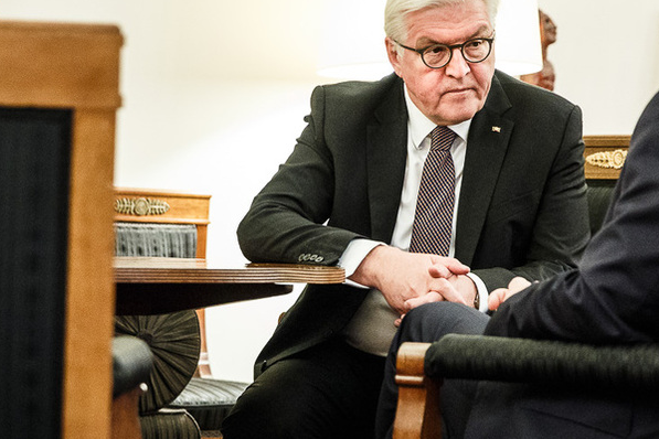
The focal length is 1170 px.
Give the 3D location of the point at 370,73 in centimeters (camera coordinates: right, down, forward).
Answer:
(14, -51, 404)

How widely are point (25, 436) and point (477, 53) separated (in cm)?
176

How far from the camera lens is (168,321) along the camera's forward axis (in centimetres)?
341

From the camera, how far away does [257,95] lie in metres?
4.64

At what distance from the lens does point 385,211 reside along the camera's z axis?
2821 millimetres

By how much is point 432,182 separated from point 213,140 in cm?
193

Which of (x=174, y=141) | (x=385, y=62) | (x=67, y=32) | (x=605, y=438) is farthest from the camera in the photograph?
(x=174, y=141)

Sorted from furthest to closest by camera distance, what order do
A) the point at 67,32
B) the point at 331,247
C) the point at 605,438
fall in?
the point at 331,247 > the point at 605,438 > the point at 67,32

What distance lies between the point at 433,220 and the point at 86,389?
158cm

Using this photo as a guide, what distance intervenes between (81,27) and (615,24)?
4.08 metres

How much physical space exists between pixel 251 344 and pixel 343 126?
1.94 meters

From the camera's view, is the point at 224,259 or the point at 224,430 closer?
the point at 224,430

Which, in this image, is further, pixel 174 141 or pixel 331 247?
pixel 174 141

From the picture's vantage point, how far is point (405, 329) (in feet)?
7.19

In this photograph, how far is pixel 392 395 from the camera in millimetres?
2138

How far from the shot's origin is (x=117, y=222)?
12.7 feet

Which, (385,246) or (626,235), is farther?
(385,246)

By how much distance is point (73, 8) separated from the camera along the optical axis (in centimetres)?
448

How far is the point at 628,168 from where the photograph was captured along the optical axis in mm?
1822

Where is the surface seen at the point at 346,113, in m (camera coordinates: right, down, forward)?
(0.04, -0.27, 2.94)

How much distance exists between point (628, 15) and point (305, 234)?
9.52 ft

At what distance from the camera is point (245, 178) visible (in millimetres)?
4642

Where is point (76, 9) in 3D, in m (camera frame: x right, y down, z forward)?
(-0.97, -0.80, 4.49)
